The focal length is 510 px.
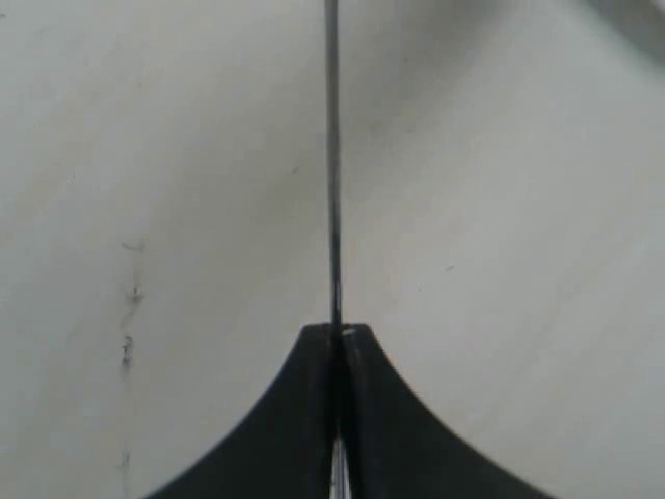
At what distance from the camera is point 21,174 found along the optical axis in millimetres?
218

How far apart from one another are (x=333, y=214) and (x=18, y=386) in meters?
0.15

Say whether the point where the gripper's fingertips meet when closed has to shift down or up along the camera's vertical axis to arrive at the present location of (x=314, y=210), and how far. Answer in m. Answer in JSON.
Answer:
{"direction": "up", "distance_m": 0.039}

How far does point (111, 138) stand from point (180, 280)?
67mm

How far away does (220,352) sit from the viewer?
0.751ft

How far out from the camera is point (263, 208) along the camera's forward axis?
226 millimetres

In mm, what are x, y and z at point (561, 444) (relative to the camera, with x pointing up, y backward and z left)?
(-103, -245, -109)

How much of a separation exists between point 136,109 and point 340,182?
9.3cm

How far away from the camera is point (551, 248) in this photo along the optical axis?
23.9cm

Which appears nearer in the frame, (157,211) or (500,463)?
(157,211)

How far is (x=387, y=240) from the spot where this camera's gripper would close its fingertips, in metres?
0.12

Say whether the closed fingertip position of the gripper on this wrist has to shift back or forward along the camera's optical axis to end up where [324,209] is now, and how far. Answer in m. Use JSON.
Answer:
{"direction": "forward", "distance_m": 0.109}

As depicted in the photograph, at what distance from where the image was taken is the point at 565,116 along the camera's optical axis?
0.23m

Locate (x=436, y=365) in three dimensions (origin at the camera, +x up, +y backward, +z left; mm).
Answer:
(-64, -237, -49)

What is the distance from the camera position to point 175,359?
0.746 ft

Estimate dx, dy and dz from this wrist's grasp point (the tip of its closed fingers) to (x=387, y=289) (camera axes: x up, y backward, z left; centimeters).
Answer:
(0.3, -11.4, -2.4)

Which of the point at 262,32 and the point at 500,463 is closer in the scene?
the point at 262,32

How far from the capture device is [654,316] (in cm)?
24.5

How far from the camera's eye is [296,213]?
228mm

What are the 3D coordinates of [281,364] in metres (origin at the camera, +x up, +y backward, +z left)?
(-0.062, -0.231, 0.022)

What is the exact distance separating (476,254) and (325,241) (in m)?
0.07

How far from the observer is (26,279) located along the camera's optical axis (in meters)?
0.22

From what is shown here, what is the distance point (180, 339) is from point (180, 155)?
0.08m

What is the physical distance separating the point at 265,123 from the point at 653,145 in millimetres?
179
